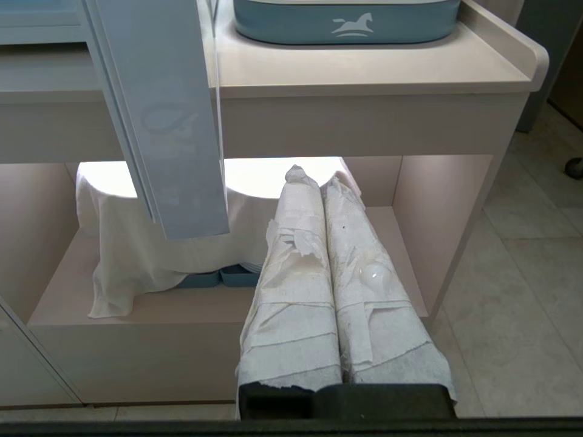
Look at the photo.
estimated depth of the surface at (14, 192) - 30.5 inches.
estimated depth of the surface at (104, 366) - 36.1 inches.
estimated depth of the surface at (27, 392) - 39.2 inches.
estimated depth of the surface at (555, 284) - 54.4 inches.
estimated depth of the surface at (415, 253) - 34.9 inches.
